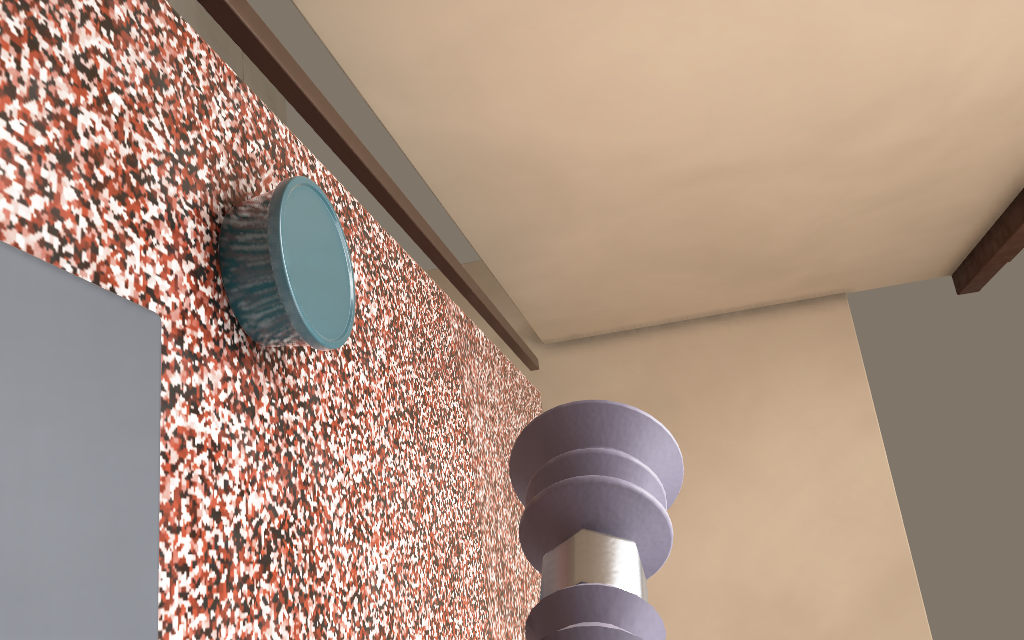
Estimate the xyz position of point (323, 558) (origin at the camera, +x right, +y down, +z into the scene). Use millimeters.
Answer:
(-141, 179, 638)

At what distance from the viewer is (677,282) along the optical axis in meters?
1.82

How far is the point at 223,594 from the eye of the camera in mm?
499

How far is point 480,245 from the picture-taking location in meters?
1.50

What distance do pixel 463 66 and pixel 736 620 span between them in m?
1.42

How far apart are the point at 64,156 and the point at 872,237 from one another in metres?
1.58

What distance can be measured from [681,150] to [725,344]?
0.90 metres

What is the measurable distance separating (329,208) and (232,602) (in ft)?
0.94

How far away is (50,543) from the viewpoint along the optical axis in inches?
13.94

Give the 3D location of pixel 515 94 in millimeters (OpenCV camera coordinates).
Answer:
(4, -281, 1060)

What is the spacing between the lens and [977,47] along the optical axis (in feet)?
3.54

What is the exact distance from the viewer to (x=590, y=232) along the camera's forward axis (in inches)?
59.20

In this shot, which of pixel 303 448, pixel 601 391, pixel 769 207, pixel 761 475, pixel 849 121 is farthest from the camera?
pixel 601 391

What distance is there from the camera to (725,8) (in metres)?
0.94

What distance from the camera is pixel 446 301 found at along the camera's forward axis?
1.14 metres

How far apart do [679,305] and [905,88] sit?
878 mm

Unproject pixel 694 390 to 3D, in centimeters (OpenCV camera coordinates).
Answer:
(43.8, 16.9, 204.2)

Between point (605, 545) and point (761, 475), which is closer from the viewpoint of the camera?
point (605, 545)

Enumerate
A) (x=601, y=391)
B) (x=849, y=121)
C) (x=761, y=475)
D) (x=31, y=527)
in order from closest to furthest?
(x=31, y=527) → (x=849, y=121) → (x=761, y=475) → (x=601, y=391)

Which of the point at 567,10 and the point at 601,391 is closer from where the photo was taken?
the point at 567,10

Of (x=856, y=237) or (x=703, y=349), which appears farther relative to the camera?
(x=703, y=349)

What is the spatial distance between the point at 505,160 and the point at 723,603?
1.20 m

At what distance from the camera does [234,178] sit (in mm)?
605
